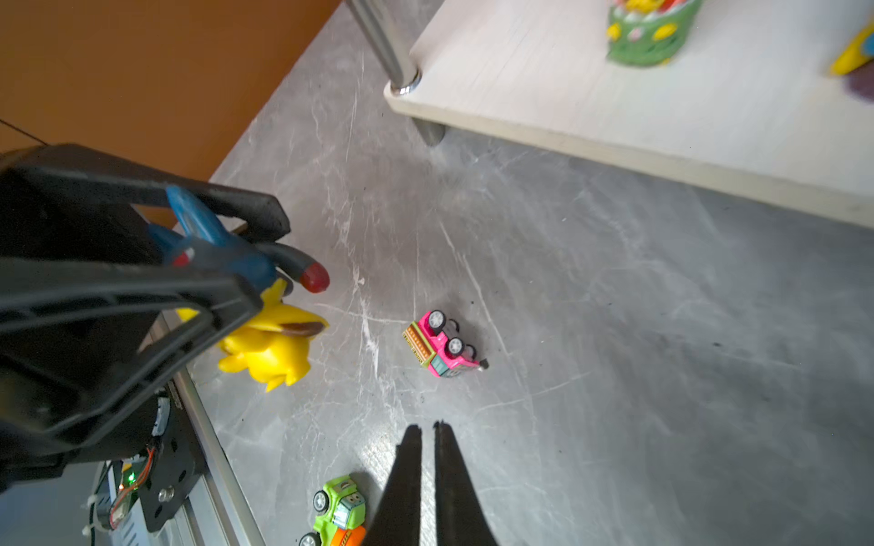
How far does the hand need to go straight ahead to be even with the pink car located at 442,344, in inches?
~4.0 in
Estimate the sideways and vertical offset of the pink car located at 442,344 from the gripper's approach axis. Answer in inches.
0.5 in right; 2.0 in down
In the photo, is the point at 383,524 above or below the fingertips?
below
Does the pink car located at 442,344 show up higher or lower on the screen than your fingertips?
higher
